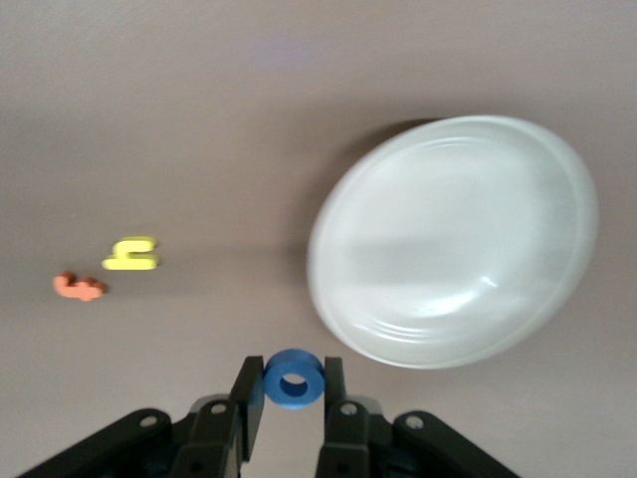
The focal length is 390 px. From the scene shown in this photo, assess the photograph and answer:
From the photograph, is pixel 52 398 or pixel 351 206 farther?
pixel 52 398

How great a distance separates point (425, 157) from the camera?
255mm

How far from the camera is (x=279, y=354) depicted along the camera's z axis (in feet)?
0.522

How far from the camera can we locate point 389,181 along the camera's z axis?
26.0 centimetres

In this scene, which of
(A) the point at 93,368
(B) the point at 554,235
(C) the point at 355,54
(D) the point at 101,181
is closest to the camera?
(C) the point at 355,54

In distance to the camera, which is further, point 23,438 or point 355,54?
point 23,438

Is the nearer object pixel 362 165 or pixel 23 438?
pixel 362 165

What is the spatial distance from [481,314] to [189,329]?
0.237 metres

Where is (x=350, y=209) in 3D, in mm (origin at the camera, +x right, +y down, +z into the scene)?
(20, -21, 261)

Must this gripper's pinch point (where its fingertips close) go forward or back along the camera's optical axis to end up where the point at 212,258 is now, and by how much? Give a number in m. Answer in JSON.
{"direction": "forward", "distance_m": 0.117}

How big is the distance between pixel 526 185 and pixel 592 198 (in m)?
0.060

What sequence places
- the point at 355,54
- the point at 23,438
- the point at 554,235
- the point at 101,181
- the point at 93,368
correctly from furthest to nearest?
1. the point at 23,438
2. the point at 93,368
3. the point at 554,235
4. the point at 101,181
5. the point at 355,54

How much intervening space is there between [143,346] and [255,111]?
208 mm

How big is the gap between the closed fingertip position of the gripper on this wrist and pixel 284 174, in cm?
14.1

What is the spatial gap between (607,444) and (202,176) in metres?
0.500

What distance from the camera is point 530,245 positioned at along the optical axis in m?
0.292

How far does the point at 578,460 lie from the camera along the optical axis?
1.400ft

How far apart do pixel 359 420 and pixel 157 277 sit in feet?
0.714

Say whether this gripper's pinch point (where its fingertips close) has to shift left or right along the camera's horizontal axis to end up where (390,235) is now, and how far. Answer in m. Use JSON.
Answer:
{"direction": "right", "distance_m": 0.061}

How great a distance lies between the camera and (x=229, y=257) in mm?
281

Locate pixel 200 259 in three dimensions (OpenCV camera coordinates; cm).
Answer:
(-8.8, 1.4, 28.0)

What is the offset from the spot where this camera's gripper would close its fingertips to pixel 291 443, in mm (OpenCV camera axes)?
(-19, 140, 213)

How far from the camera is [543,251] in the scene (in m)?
0.291

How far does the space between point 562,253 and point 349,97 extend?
0.197 m

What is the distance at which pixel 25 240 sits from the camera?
263 millimetres

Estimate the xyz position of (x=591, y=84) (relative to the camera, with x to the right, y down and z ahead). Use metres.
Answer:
(0.176, -0.102, 0.248)

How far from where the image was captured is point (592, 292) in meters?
0.324
